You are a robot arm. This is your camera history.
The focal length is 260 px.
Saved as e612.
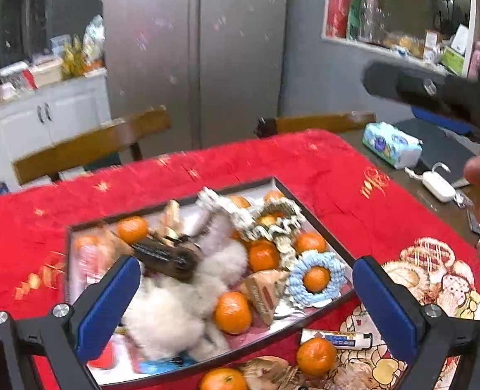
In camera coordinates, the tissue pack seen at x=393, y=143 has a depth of 51.3 centimetres.
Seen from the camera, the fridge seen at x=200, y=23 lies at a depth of 95.1 centimetres.
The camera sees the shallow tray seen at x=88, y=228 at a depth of 29.4 centimetres.
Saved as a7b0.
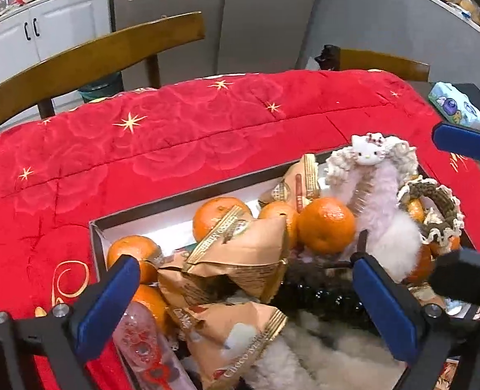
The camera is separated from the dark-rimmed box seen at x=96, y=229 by 15.2 centimetres.
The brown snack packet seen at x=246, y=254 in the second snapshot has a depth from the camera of 11.7 centimetres.
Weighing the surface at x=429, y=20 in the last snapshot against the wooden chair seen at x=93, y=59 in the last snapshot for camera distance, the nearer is the wooden chair seen at x=93, y=59 in the last snapshot.
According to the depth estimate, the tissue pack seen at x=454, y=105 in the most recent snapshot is 38.7 centimetres from the camera.
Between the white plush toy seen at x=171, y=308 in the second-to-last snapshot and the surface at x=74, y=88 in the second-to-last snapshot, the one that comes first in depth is the white plush toy seen at x=171, y=308 in the second-to-last snapshot.
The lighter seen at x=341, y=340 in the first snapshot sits 21.3 centimetres from the camera.
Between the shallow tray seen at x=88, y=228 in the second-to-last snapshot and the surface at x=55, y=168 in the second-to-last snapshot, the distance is 42.6 centimetres.
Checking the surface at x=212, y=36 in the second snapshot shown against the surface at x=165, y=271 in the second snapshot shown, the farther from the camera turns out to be the surface at x=212, y=36 in the second snapshot shown.
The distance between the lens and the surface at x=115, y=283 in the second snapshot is 8.6 centimetres.
